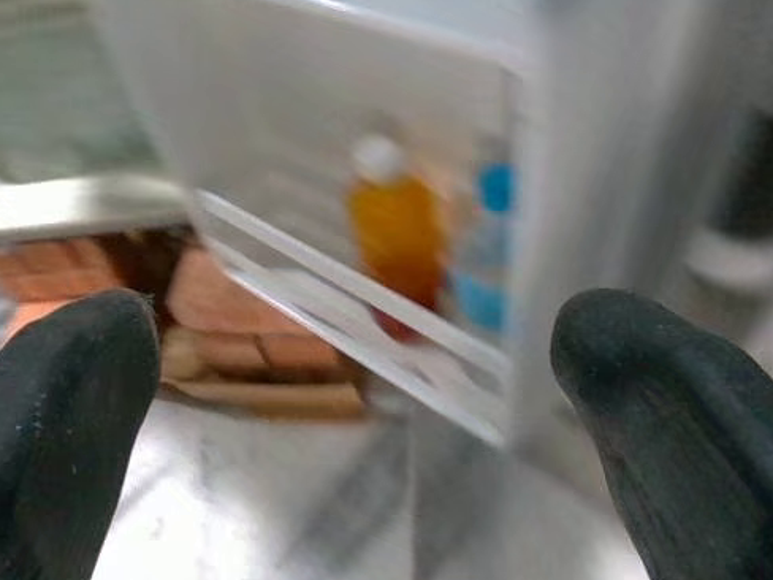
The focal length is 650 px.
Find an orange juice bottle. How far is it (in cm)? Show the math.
Location: (392, 206)
Endpoints: (354, 228), (436, 215)
Size in the image = sqrt((436 - 354)^2 + (228 - 215)^2) = 83 px
Physical size: about 6.1 cm
Distance = focal length * physical size / size in the image = 650 * 6.1 / 83 = 47.8 cm
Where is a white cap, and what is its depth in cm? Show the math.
Location: (377, 156)
Endpoints: (352, 158), (404, 158)
Size in the image = 404 - 352 = 52 px
Physical size: about 3.7 cm
Distance = focal length * physical size / size in the image = 650 * 3.7 / 52 = 46.2 cm
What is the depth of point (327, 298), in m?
0.551
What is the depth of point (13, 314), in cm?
107.2
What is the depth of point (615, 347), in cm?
8.5
